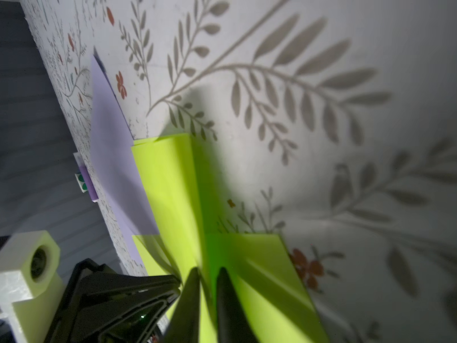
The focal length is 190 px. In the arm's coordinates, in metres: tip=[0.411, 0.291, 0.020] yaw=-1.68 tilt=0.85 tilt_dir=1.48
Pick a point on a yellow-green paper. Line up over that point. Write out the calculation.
Yellow-green paper: at (188, 244)
Going straight down, the gripper lands at: (211, 277)
Offset right in the picture ≈ -0.019 m
Offset up in the picture ≈ 0.005 m
Picture right, in the arm's axes = (cos(yaw), sin(yaw)) = (cos(-1.68), sin(-1.68)) = (-0.109, -0.994)
Picture up, in the arm's axes = (-sin(yaw), cos(yaw)) = (0.994, -0.109)
Move = offset right × picture right + offset up × picture up = -0.019 × (-0.109, -0.994) + 0.005 × (0.994, -0.109) = (0.007, 0.018) m
Goal = tip + move = (0.411, 0.291) + (0.007, 0.018) = (0.418, 0.309) m
Length of the move = √(0.007² + 0.018²) = 0.019 m
Already lined up (within 0.02 m)? 0.019 < 0.02, so yes
